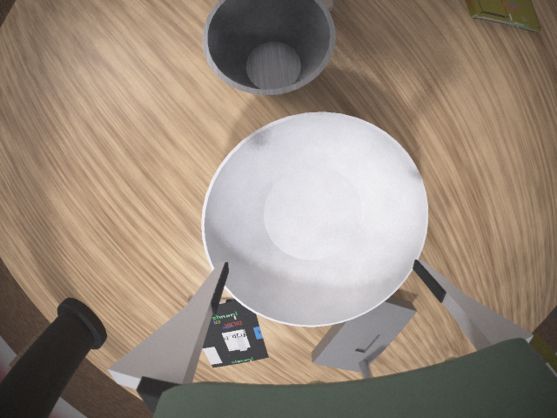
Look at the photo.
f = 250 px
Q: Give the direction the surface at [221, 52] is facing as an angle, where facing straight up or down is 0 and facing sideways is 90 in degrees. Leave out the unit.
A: 82
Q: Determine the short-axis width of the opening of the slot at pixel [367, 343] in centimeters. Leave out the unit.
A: 1.5
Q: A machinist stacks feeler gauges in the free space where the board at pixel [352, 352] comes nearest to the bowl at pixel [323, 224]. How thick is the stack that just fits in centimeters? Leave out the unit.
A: 2.2
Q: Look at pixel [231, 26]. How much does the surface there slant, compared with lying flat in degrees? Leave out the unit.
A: 82
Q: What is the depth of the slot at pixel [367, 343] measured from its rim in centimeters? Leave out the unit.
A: 0.4
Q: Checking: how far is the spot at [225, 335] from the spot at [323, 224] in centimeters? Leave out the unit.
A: 16.8
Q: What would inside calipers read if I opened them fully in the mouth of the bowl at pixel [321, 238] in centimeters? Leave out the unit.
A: 16.2
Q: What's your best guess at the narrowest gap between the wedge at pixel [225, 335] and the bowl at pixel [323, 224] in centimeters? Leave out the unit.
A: 4.4
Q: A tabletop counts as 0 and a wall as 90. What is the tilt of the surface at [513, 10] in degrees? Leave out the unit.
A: 0
